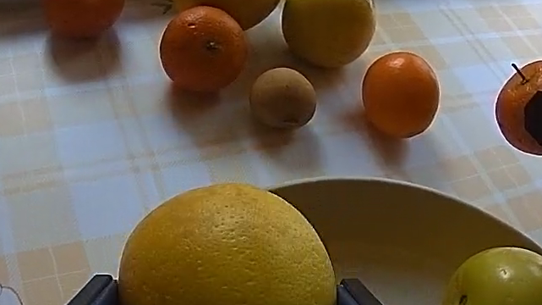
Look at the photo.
**Question:** Is the x-value of the green fruit seen at <510, 295> larger than that of the green-yellow fruit seen at <223, 276> in the image?
**Answer:** yes

**Question:** If the wrist turned the camera away from the plate seen at <402, 238>, would it be turning left or right?
**Answer:** left

**Question:** Does the green fruit seen at <510, 295> appear somewhere other than right of the photo's centre?
**Answer:** no

**Question:** Suppose the planner flips the frame vertically. Which side, right or left, holds the plate seen at <402, 238>?
**Answer:** right

